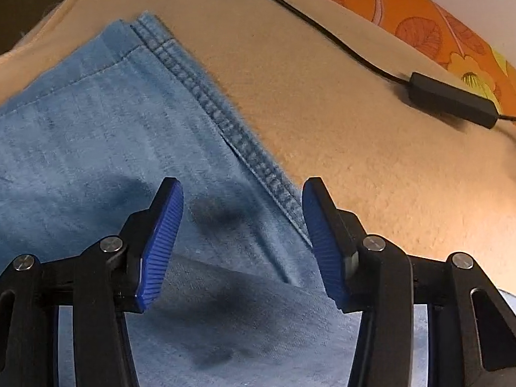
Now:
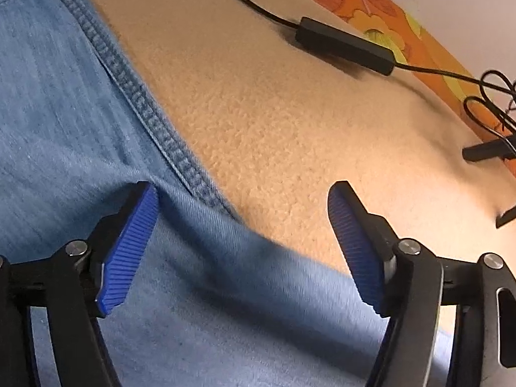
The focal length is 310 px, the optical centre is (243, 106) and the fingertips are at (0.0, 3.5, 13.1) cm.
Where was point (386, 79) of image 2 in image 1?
[488, 130]
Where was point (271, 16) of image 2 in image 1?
[384, 74]
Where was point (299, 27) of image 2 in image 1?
[411, 85]
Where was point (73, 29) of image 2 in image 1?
[190, 106]
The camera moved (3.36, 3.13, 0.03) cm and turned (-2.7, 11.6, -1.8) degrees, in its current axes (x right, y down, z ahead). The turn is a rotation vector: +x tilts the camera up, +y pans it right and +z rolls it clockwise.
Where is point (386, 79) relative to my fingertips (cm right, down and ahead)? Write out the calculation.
Match in image 1: (488, 130)
Lens distortion: too large to triangulate
Estimated depth ≈ 21.1 cm
Right of the camera ≈ 10.6 cm
Down from the camera ≈ -2.0 cm
From the fingertips = (right, down, depth) − fingertips = (10.6, -2.0, 21.1) − (0.0, 3.5, 13.1) = (10.6, -5.5, 8.0) cm
Between the fingers? no
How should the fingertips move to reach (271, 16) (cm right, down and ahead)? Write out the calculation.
Match in image 1: (384, 74)
Lens distortion: noticeable, but triangulation still works here
Without the rotation = (384, 74) rotated by (2.7, -11.6, 1.8) degrees = (315, 65)
Disparity in y = 65 − 16 = 49 px
Pixels from centre = 65 − 106 = -41 px
Depth = (focal length × move down − pixels from centre × move ahead) / disparity = (310 × 3.13 − (-41) × 0.03) / 49 = (970.3 − (-1.23)) / 49 = 971.53 / 49 = 19.8 cm
Right of the camera ≈ 1.9 cm
Down from the camera ≈ -5.9 cm
From the fingertips = (right, down, depth) − fingertips = (1.9, -5.9, 19.8) − (0.0, 3.5, 13.1) = (1.9, -9.4, 6.7) cm
Between the fingers? no
